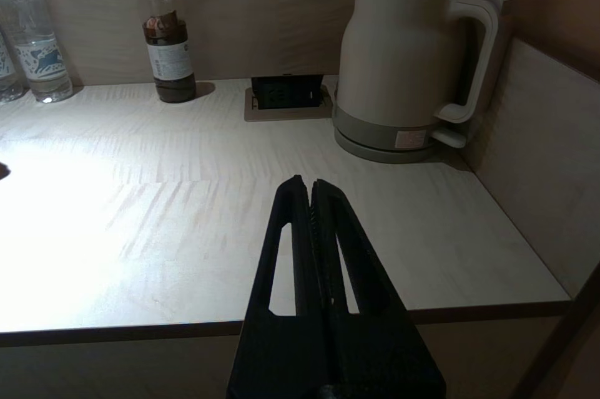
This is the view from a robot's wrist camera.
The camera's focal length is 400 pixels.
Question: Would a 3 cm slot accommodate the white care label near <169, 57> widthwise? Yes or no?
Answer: no

